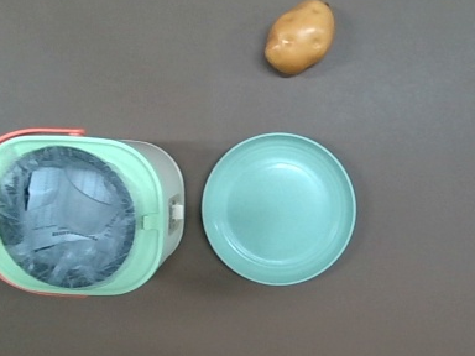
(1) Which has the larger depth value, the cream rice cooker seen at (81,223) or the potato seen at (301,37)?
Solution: The potato lies farther out.
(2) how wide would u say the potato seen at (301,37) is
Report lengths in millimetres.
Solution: roughly 91 millimetres
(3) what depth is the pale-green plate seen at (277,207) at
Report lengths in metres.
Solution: About 0.631 metres.
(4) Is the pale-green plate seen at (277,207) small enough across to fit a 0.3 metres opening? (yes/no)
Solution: Yes
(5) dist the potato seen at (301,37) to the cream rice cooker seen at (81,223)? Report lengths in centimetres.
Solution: Around 31.7 centimetres, point to point.
